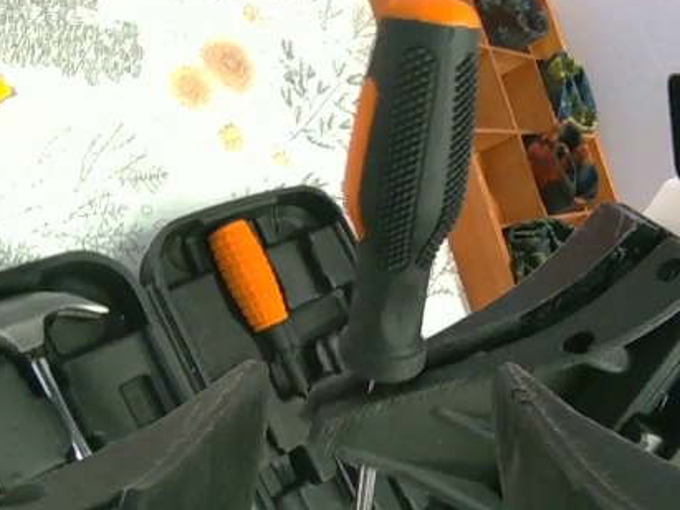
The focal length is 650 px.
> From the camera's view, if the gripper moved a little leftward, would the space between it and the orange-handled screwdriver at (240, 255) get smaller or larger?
Smaller
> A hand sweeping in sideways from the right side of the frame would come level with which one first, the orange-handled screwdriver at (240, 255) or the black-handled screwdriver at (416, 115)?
The black-handled screwdriver
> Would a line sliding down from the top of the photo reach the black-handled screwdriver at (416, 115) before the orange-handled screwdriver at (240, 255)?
Yes
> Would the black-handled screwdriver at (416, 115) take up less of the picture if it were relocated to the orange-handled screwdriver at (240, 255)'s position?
Yes
